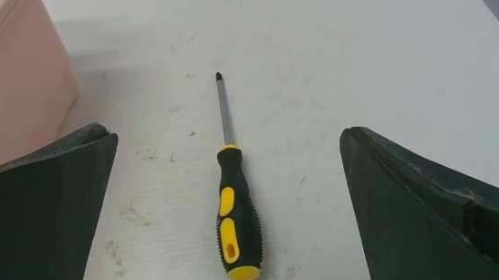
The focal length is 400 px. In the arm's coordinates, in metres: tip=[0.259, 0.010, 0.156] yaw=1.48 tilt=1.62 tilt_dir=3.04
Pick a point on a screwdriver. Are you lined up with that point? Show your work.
Screwdriver: pixel (240, 240)
Spot straight below the gripper: (260, 259)
Offset right in the image ≈ -0.012 m
Offset up in the image ≈ 0.010 m
Image right, in the arm's axes = (cos(yaw), sin(yaw)) = (cos(1.48), sin(1.48)) = (0.091, 0.996)
Image up, in the arm's axes = (-sin(yaw), cos(yaw)) = (-0.996, 0.091)
Move = offset right × image right + offset up × image up = -0.012 × (0.091, 0.996) + 0.010 × (-0.996, 0.091) = (-0.011, -0.011) m
New position = tip + move = (0.259, 0.010) + (-0.011, -0.011) = (0.248, -0.001) m
Distance to move = √((-0.011)² + (-0.011)²) = 0.016 m
Lined up (within 0.02 m)? 0.016 < 0.02, so yes
